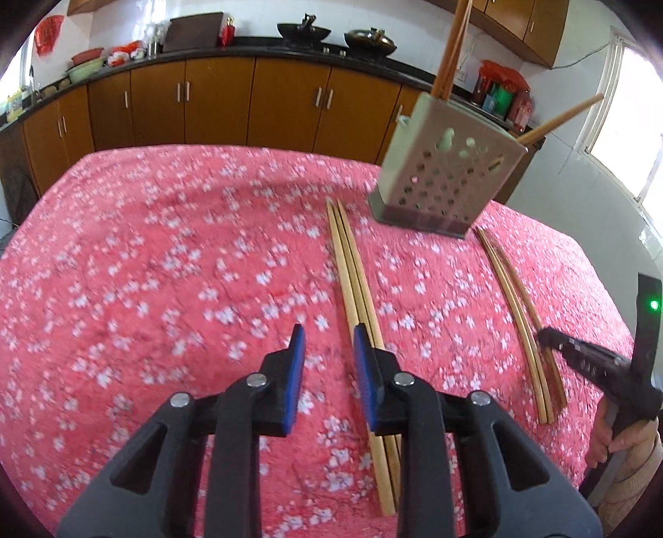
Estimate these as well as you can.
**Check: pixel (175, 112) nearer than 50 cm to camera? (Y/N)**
N

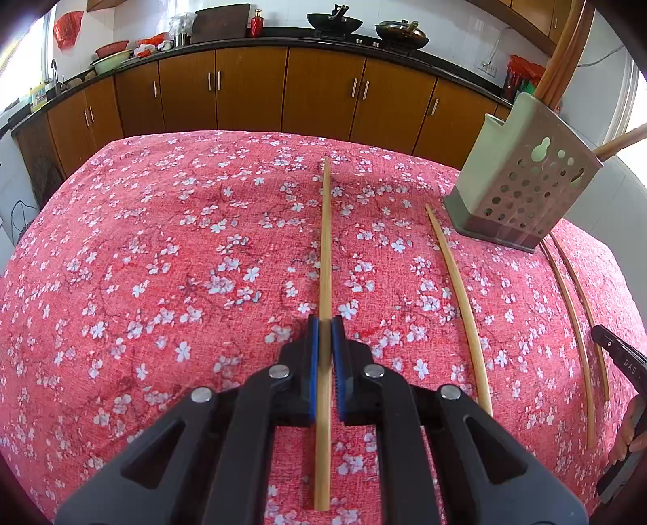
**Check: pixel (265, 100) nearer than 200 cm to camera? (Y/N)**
Y

